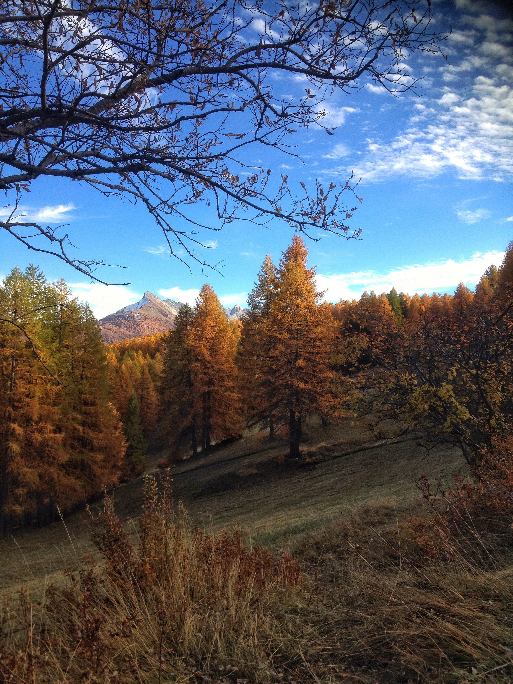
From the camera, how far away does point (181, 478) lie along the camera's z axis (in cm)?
2169

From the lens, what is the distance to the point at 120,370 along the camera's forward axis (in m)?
41.6

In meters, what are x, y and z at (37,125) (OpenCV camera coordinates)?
(-1.79, -1.77, 3.14)

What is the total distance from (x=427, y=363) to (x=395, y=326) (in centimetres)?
115

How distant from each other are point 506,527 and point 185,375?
22923 mm

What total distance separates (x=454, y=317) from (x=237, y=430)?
20.0 meters

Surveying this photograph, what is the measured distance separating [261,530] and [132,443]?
2354 cm

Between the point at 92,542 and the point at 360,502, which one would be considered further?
the point at 360,502

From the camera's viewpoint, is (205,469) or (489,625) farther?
(205,469)

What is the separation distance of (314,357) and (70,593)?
51.6 ft

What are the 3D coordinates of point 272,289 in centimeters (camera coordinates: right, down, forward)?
(91, -305, 2223)

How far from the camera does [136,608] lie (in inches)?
111

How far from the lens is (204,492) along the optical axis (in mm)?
18094

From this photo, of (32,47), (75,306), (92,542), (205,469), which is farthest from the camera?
(205,469)

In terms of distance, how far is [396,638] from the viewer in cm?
246

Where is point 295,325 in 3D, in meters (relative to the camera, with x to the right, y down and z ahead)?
(1.79, -0.73, 17.64)

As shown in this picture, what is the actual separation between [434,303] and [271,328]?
5525 cm

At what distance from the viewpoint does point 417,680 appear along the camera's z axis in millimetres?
2094

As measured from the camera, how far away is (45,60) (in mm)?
2518

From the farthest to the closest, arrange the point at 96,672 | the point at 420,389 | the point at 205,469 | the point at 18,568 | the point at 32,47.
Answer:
1. the point at 205,469
2. the point at 18,568
3. the point at 420,389
4. the point at 32,47
5. the point at 96,672

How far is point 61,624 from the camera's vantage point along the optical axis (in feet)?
9.20

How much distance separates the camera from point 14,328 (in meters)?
17.4
